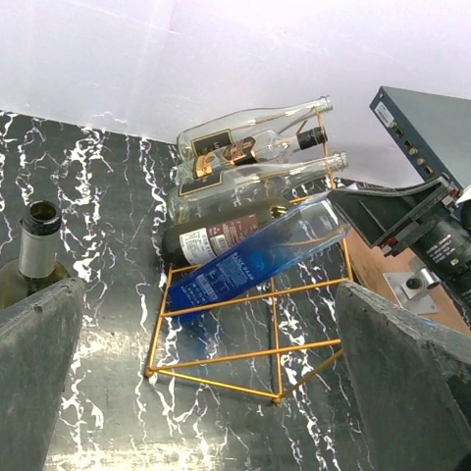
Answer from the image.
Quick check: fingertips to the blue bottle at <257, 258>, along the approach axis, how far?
246 mm

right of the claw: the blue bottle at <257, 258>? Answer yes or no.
Yes

